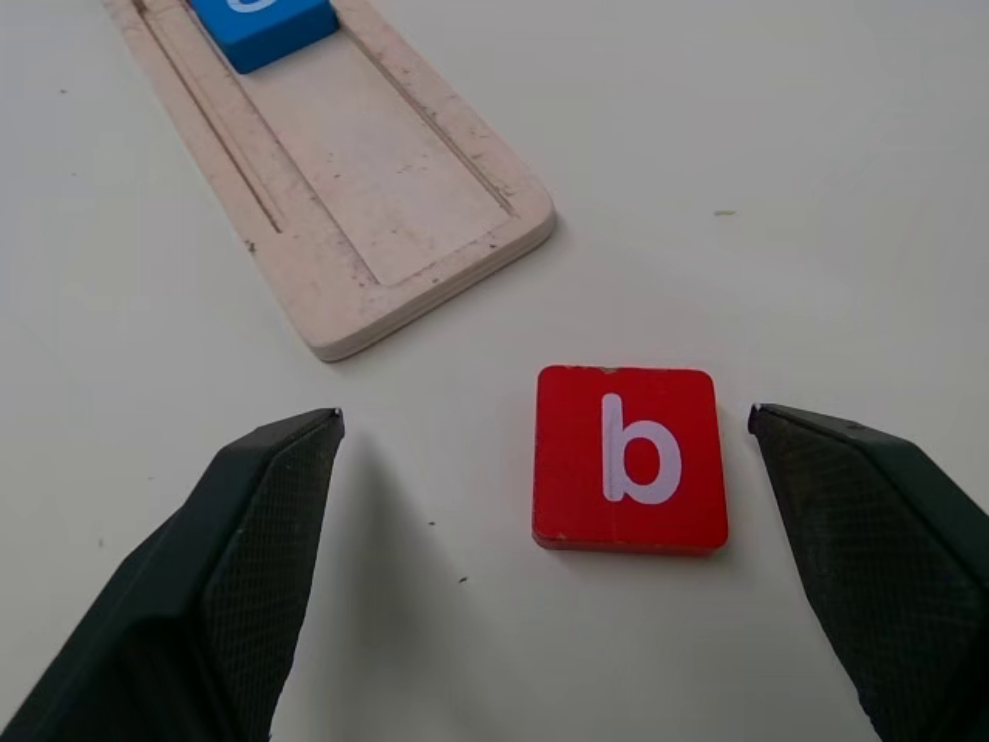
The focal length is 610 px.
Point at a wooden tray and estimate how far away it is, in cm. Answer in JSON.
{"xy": [368, 192], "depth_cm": 13.5}
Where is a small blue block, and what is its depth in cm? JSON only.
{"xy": [255, 31], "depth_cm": 15.1}
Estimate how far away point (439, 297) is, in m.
0.122
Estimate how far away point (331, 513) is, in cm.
10.6
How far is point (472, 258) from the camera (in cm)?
12.2
